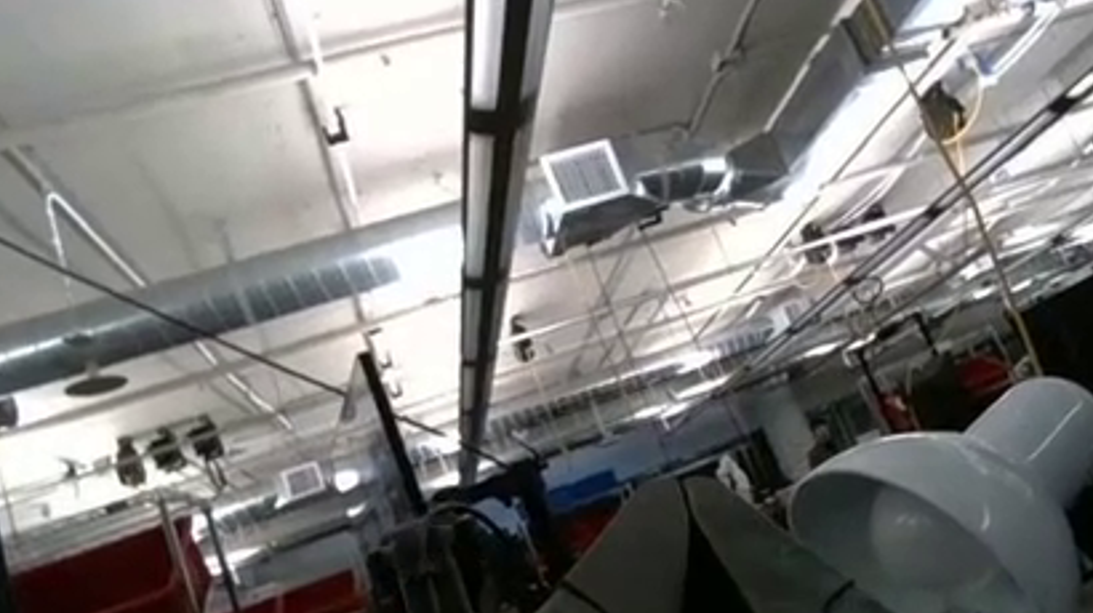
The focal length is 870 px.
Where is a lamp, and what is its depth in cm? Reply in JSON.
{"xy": [974, 587], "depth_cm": 38.9}
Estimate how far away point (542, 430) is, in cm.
506.0
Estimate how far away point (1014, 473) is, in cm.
33.7
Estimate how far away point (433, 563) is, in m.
0.583
